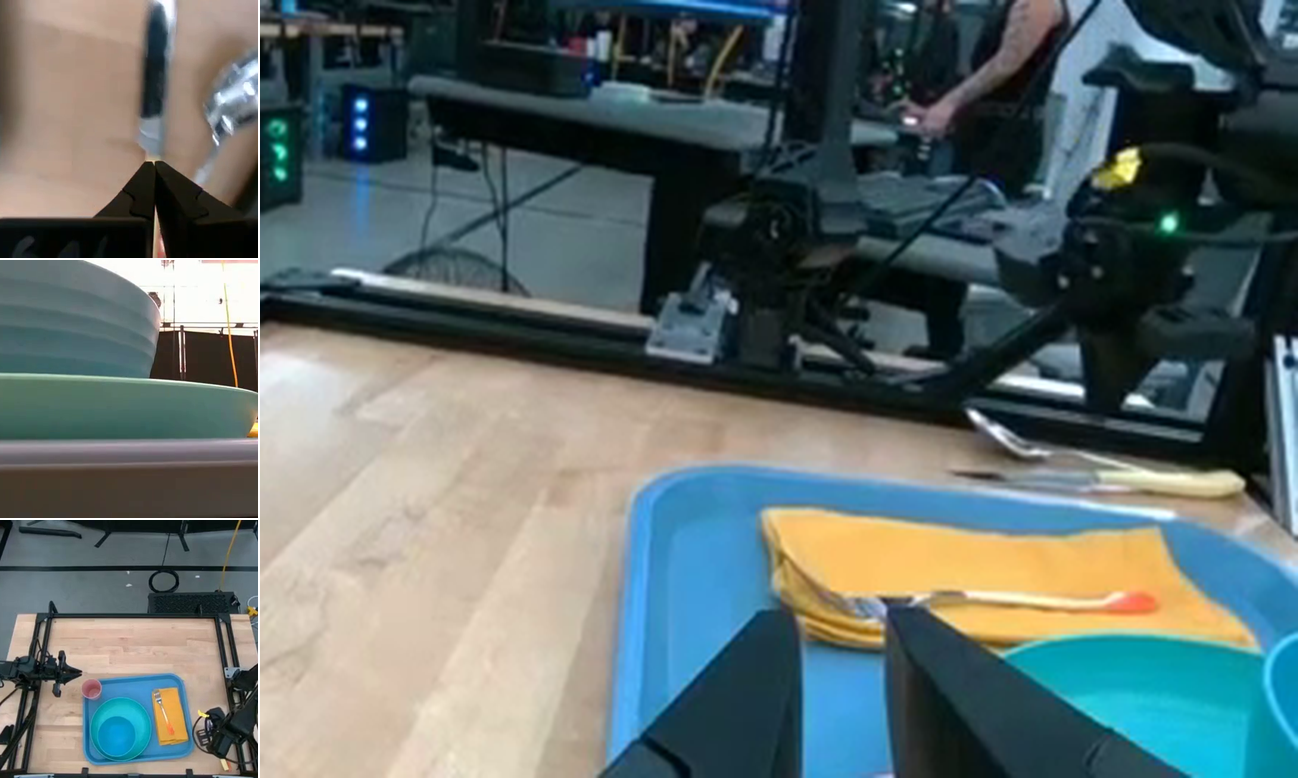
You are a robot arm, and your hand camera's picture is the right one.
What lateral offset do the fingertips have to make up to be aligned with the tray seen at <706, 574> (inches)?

It's 1.1 in to the left.

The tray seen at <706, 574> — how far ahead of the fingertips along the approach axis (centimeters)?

Looks like 34.5 cm.

